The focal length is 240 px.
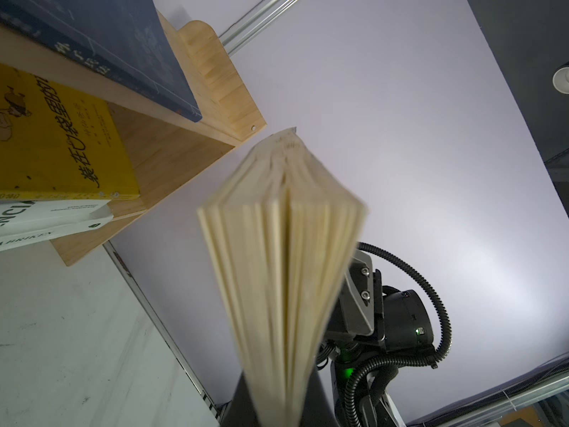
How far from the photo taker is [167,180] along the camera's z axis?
1.410ft

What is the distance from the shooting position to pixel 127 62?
0.136 meters

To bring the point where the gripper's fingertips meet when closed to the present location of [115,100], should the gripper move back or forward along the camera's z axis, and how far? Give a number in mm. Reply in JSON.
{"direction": "forward", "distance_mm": 51}

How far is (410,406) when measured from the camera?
2.127ft

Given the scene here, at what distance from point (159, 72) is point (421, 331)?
1.095 ft

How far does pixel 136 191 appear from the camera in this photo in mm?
264

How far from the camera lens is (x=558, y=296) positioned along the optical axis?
1.846 ft

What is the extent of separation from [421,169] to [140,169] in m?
0.584

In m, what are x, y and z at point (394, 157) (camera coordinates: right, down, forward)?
(0.249, -0.119, 0.548)

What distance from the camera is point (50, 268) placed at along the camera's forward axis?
1.472 ft

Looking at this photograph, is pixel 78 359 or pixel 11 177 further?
pixel 78 359

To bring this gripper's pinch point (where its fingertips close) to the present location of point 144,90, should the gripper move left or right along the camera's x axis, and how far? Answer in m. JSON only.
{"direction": "left", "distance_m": 0.087}

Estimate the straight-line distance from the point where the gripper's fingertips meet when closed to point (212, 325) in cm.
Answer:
64.1

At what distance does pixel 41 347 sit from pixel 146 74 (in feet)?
1.568

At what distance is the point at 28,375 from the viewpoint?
0.357 metres

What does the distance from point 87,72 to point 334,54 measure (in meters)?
0.525

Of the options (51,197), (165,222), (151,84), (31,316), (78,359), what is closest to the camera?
(151,84)

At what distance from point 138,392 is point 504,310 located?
2.729 feet

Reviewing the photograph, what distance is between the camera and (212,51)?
1.273 ft

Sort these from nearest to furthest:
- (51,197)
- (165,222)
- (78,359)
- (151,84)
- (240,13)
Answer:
(151,84), (51,197), (78,359), (240,13), (165,222)

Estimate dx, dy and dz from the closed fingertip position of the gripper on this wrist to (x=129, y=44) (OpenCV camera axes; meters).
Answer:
(-0.095, -0.150, 0.054)

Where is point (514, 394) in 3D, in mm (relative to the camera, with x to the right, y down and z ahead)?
(549, 404, 586)

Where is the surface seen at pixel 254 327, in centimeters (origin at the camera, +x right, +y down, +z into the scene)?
(-0.8, 2.9, 6.6)

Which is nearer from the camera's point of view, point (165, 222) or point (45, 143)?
point (45, 143)

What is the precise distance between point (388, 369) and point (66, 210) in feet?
1.251

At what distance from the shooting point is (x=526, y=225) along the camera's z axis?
21.39 inches

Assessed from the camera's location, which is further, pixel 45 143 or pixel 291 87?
pixel 291 87
